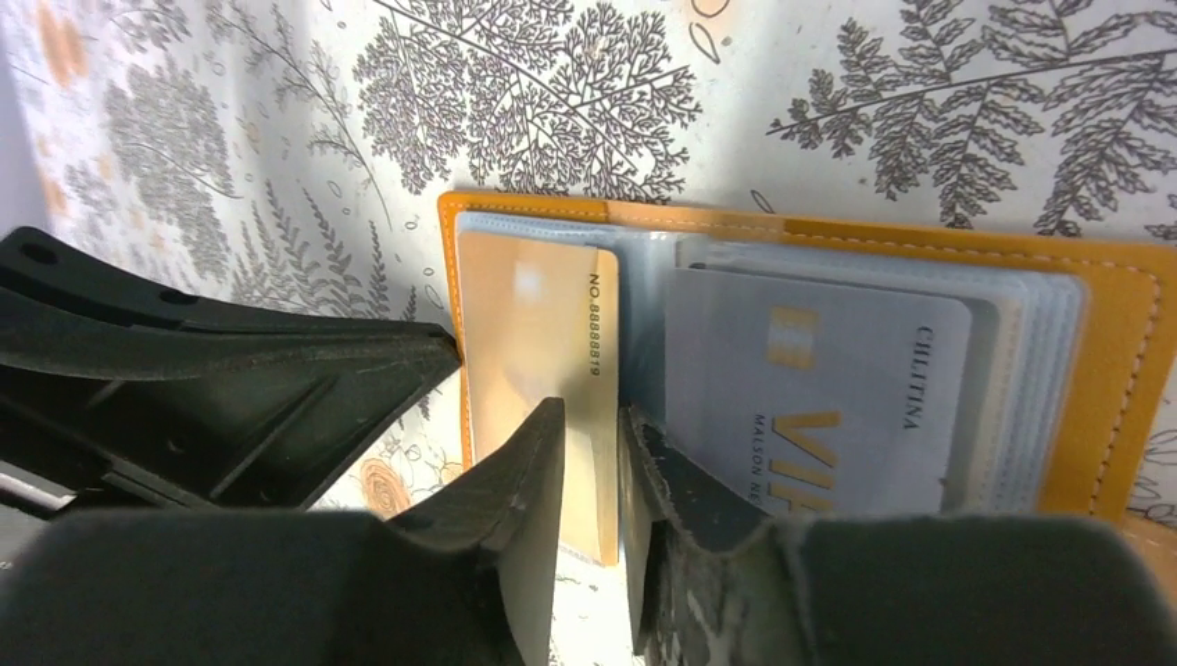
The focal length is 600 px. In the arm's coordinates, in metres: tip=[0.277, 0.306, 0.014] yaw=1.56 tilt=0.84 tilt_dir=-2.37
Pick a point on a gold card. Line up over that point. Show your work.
Gold card: at (537, 285)
Where the gripper would land: (594, 411)
Error right in the image ≈ -0.017 m
Error up in the image ≈ 0.030 m
Image right, in the arm's axes = (cos(yaw), sin(yaw)) = (cos(1.56), sin(1.56)) = (0.011, 1.000)
Image up, in the arm's axes = (-sin(yaw), cos(yaw)) = (-1.000, 0.011)
Move = error right * image right + error up * image up = -0.017 * (0.011, 1.000) + 0.030 * (-1.000, 0.011) = (-0.030, -0.017) m
New position = tip + move = (0.277, 0.306) + (-0.030, -0.017) = (0.247, 0.289) m
Distance to move = sqrt((-0.030)^2 + (-0.017)^2) = 0.034 m
Lined up before the move (within 0.02 m)? 0.034 >= 0.02, so no
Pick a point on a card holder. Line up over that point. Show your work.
Card holder: at (1113, 378)
Where the gripper would land: (594, 411)
Error right in the image ≈ 0.096 m
Error up in the image ≈ 0.029 m
Image right, in the arm's axes = (cos(yaw), sin(yaw)) = (cos(1.56), sin(1.56)) = (0.011, 1.000)
Image up, in the arm's axes = (-sin(yaw), cos(yaw)) = (-1.000, 0.011)
Move = error right * image right + error up * image up = 0.096 * (0.011, 1.000) + 0.029 * (-1.000, 0.011) = (-0.028, 0.096) m
New position = tip + move = (0.277, 0.306) + (-0.028, 0.096) = (0.249, 0.402) m
Distance to move = sqrt((-0.028)^2 + 0.096^2) = 0.100 m
Lined up before the move (within 0.02 m)? 0.100 >= 0.02, so no
